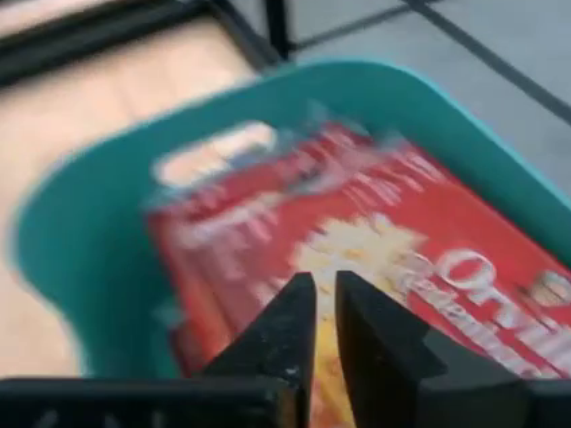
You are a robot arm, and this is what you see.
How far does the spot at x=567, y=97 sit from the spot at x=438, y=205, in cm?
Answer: Around 153.6 cm.
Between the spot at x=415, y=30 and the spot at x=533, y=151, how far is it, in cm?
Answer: Around 69.5 cm.
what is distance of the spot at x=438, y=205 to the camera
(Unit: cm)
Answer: Around 16.7 cm.
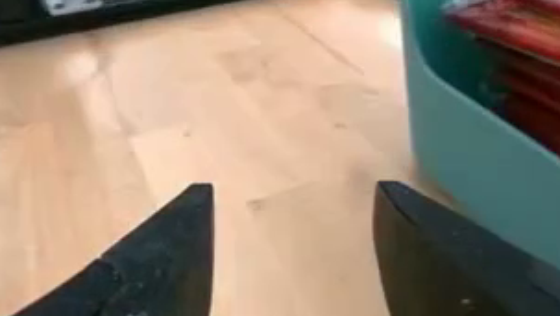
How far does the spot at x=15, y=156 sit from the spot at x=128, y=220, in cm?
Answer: Around 10.8 cm.
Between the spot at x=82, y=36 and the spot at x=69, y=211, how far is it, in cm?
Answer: Around 25.9 cm.
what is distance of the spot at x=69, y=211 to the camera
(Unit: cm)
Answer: Around 32.8 cm.
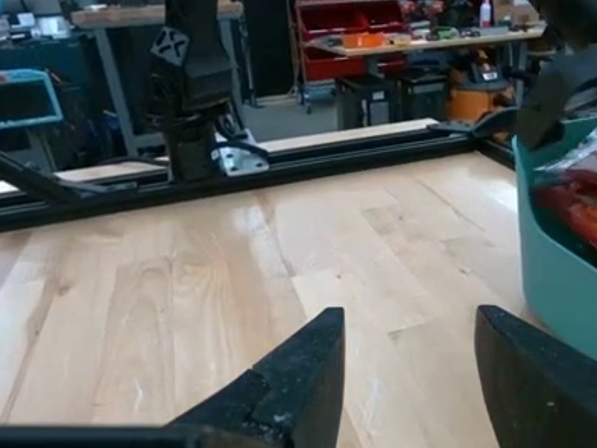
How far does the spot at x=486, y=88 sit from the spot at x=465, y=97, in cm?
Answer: Around 13.5 cm.
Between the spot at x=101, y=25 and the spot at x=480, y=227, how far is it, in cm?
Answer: Around 232.0 cm.
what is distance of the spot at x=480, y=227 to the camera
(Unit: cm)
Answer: Around 44.1 cm.
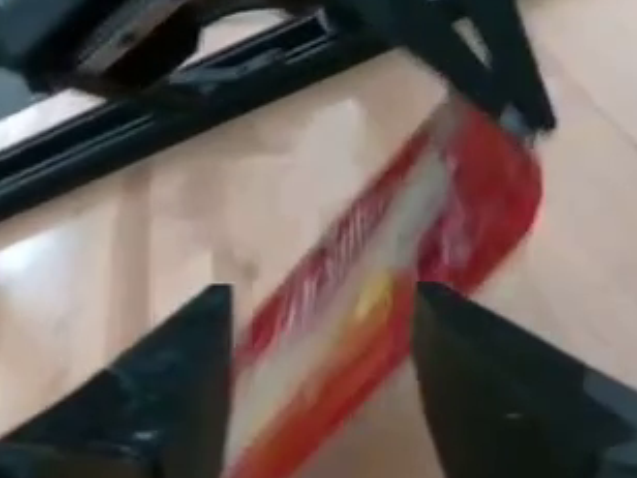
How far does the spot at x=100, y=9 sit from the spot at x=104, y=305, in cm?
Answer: Around 20.7 cm.
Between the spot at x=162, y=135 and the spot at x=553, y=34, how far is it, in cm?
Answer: Around 24.1 cm.
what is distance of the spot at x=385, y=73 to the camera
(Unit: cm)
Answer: Around 40.5 cm.
